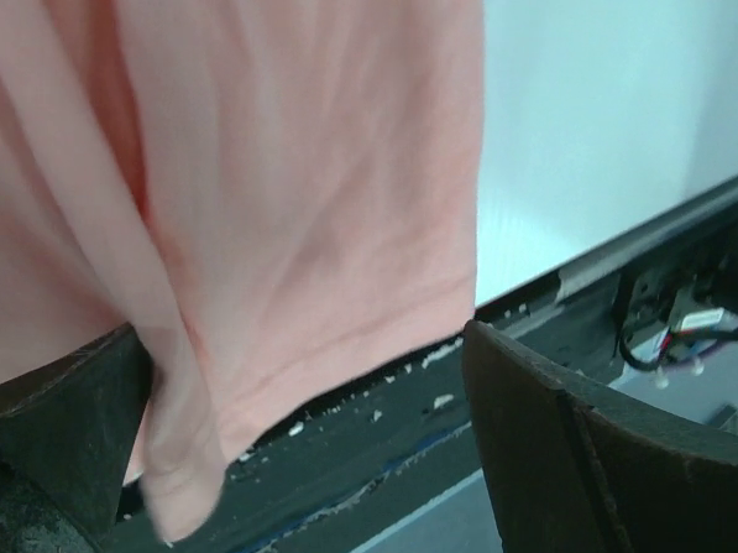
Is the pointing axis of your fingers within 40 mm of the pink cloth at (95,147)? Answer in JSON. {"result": false}
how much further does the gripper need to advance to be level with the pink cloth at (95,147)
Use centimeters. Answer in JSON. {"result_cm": 2.3}
